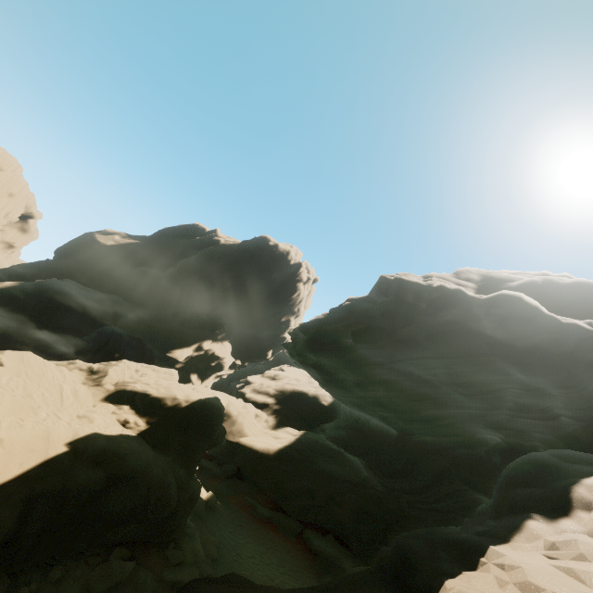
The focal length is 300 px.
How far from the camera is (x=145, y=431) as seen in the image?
15.4 metres

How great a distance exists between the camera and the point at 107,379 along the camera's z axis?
17.2m

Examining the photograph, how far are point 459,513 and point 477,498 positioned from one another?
1792 millimetres

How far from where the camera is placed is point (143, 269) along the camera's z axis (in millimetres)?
46219

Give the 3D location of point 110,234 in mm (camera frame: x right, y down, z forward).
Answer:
(-33580, -11137, 53594)

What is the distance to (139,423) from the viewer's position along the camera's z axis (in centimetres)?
1555

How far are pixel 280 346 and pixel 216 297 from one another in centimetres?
2035

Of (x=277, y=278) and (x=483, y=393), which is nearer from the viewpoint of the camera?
(x=483, y=393)

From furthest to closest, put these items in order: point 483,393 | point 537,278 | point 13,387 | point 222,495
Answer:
point 222,495
point 537,278
point 483,393
point 13,387

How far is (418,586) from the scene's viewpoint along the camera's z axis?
4398 mm

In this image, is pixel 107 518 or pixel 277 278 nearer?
pixel 107 518

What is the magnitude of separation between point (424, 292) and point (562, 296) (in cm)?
1228

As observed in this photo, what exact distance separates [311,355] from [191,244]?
46.4m

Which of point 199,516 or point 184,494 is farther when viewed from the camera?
point 199,516

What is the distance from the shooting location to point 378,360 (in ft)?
54.5

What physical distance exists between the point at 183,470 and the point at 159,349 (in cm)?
2384

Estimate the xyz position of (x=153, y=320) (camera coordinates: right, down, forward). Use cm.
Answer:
(-1875, 310, 3884)

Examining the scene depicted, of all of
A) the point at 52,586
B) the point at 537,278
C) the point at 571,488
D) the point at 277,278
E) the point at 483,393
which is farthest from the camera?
the point at 277,278

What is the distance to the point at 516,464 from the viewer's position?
866 cm

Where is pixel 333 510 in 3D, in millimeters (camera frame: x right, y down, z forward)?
(2847, 16684, 23062)

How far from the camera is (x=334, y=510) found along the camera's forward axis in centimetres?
2303

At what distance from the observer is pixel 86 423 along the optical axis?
44.5 feet

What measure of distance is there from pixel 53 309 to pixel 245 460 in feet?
87.6
